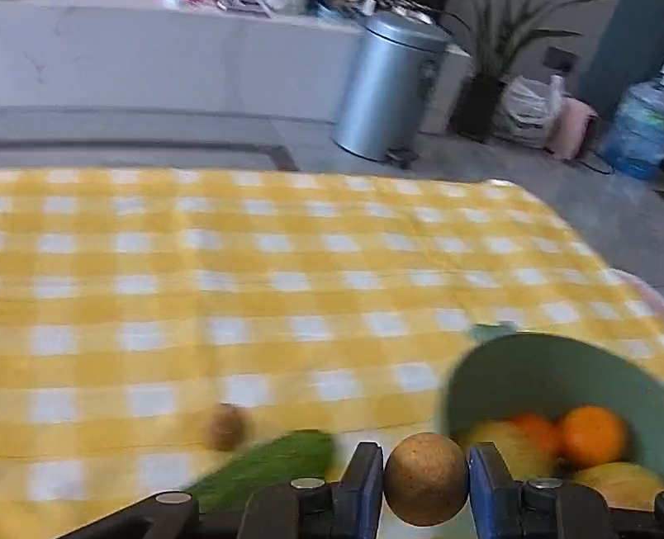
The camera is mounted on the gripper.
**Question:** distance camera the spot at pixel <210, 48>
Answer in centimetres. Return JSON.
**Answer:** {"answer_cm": 163.7}

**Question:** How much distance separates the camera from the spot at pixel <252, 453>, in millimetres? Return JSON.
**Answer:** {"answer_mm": 305}

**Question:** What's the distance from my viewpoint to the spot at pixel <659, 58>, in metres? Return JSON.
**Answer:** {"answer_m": 2.415}

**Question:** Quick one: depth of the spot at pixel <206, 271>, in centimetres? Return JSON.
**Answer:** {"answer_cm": 47.4}

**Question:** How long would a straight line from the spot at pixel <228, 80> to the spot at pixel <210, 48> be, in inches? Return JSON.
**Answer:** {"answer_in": 4.5}

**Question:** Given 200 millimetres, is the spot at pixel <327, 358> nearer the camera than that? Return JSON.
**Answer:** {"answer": false}

